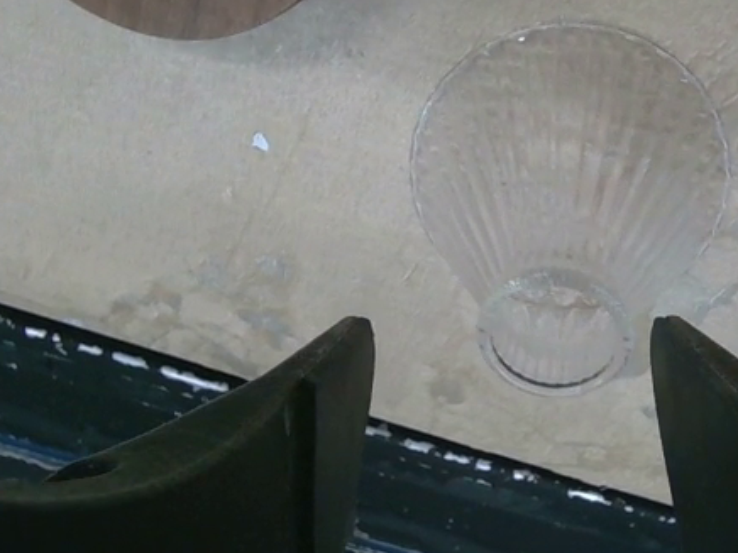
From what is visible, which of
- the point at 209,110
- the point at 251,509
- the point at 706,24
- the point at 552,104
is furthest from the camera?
the point at 209,110

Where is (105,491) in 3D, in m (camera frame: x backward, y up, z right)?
(-0.067, -0.018, -0.021)

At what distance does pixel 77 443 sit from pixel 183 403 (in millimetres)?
56

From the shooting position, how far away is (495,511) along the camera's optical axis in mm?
290

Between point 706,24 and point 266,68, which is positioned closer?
point 706,24

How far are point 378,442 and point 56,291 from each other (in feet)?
0.420

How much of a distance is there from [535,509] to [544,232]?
121 millimetres

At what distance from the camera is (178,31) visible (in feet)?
0.641

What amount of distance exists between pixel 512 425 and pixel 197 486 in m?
0.210

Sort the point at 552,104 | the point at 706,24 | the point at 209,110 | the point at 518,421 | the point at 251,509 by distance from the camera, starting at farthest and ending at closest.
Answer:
1. the point at 518,421
2. the point at 209,110
3. the point at 552,104
4. the point at 706,24
5. the point at 251,509

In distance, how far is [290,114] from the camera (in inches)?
8.99

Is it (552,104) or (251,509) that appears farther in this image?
(552,104)

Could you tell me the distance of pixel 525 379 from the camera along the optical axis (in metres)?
0.251

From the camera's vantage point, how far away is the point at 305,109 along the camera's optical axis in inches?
8.90

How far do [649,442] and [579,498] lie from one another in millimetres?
37

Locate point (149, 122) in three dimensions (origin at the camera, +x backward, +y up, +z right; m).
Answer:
(-0.243, 0.048, -0.066)

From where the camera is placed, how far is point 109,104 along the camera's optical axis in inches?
9.60

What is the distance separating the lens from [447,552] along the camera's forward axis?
12.09 inches

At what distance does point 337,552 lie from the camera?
0.125 metres

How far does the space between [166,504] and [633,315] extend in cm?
19.4

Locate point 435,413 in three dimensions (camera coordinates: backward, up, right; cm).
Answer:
(-27.6, -5.1, 2.6)

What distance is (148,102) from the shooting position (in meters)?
0.240

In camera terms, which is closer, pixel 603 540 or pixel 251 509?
pixel 251 509
